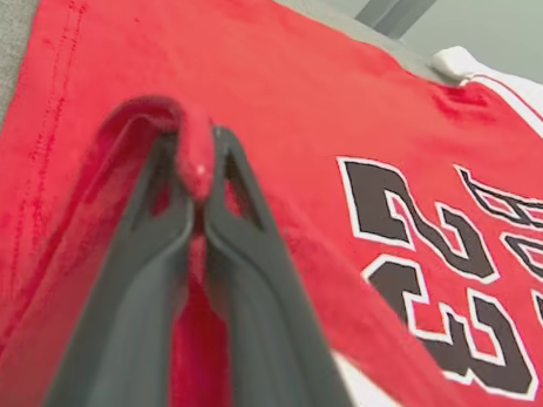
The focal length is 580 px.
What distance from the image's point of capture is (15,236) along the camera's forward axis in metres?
0.152

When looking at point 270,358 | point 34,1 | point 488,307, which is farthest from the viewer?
point 488,307

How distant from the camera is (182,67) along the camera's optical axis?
0.236 m

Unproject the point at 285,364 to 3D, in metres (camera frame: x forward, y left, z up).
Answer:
(0.069, -0.001, -0.018)

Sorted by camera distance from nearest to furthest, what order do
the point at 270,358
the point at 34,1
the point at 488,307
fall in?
the point at 270,358, the point at 34,1, the point at 488,307

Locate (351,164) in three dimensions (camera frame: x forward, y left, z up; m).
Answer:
(0.264, -0.035, 0.018)

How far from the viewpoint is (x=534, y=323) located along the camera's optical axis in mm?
273

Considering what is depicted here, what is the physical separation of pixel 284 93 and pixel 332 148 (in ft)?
0.113

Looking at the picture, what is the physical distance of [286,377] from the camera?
68 millimetres

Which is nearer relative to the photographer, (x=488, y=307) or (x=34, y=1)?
(x=34, y=1)

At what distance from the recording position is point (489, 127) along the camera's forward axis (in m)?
0.366

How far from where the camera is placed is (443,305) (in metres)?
0.243

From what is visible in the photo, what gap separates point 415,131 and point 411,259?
9.5cm

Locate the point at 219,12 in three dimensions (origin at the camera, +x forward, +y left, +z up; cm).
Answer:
(28.1, 2.5, 9.7)

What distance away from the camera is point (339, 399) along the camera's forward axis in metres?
0.067

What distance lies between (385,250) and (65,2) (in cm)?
16.2

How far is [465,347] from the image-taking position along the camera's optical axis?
9.34 inches

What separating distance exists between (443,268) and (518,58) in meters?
0.618

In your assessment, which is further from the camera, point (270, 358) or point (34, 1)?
point (34, 1)

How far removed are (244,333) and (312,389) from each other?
1.1cm

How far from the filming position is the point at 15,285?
14.4cm

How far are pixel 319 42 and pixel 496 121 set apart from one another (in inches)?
4.99
